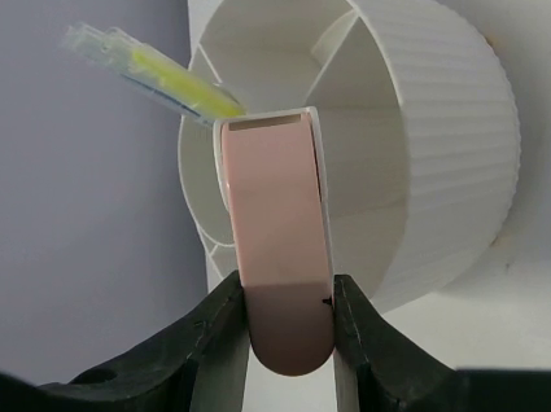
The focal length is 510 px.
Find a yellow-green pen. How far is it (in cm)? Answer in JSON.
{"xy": [152, 66], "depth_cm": 15.2}
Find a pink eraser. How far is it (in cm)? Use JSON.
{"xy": [275, 224], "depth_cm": 12.2}
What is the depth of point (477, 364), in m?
0.258
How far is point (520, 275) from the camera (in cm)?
23.3
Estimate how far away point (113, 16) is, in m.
0.426
